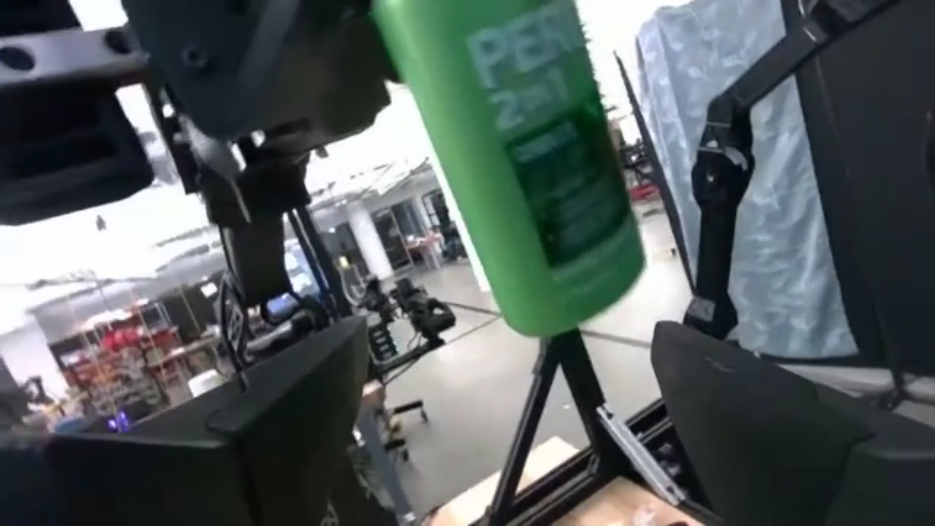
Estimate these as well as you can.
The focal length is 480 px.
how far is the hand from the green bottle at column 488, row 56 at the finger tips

I'd put it at 0.063 meters.

